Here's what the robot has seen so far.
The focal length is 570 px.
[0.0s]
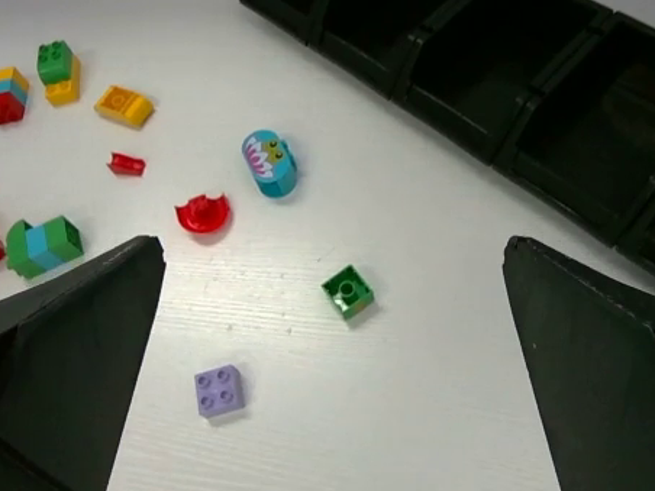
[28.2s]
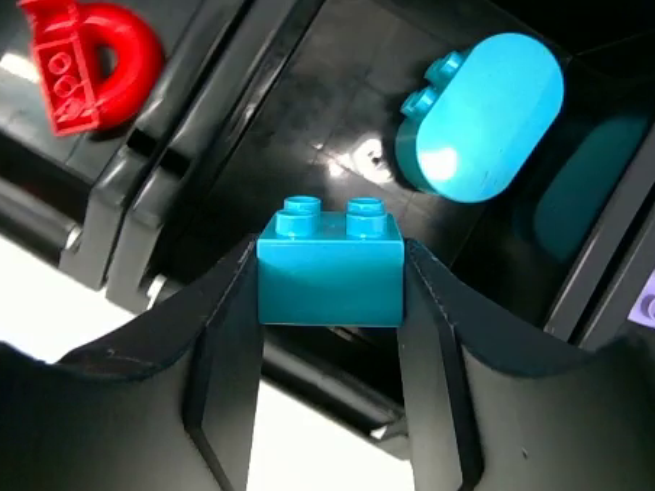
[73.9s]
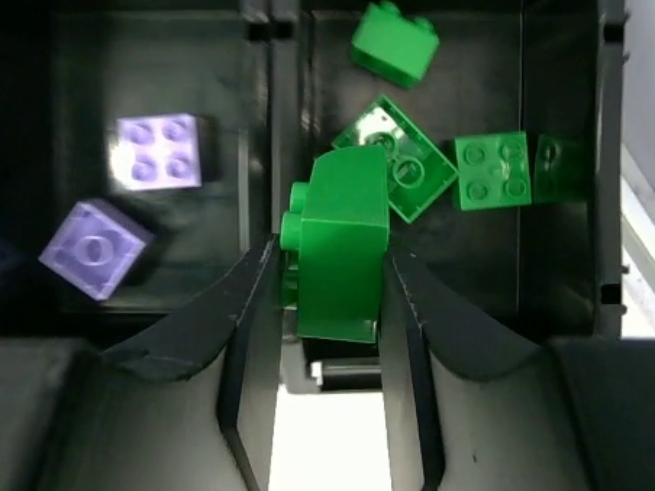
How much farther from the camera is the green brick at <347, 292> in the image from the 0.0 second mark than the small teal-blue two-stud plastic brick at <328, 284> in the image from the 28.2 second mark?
35.6 centimeters
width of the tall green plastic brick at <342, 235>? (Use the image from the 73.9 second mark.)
about 2.4 centimeters
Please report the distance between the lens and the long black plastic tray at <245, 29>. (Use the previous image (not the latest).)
about 14.4 centimeters
